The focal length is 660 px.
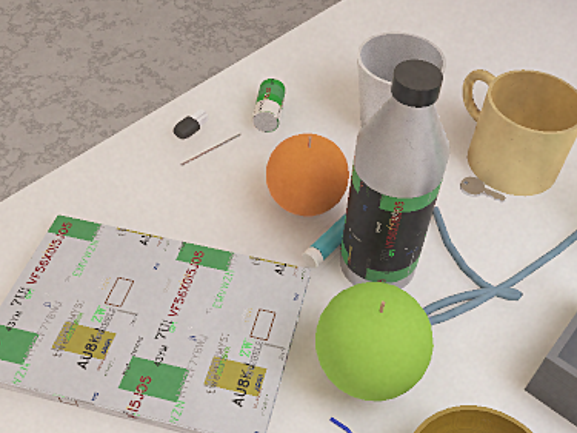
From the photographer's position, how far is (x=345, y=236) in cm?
50.7

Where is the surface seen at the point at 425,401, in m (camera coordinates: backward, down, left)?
(-0.465, 0.130, -0.097)

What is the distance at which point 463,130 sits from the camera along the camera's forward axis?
0.651 meters

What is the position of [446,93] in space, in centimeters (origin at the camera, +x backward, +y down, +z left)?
(-68.7, -12.8, -16.6)

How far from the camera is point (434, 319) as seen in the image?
19.72 inches

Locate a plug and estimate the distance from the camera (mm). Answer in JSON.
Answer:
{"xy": [190, 125], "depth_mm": 625}

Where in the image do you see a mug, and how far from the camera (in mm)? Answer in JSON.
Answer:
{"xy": [516, 147], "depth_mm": 557}

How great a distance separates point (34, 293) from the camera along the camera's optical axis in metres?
0.502

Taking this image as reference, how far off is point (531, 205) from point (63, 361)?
1.339 ft

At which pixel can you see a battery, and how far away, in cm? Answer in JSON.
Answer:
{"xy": [268, 105], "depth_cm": 62.6}

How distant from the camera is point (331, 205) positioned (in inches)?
21.57

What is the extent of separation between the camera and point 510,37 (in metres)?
0.756

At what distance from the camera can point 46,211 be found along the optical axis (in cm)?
56.8

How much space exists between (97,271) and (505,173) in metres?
0.354

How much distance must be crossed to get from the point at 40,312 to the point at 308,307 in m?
0.198

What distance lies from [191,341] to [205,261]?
0.235 ft

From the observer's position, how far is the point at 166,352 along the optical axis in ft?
1.551
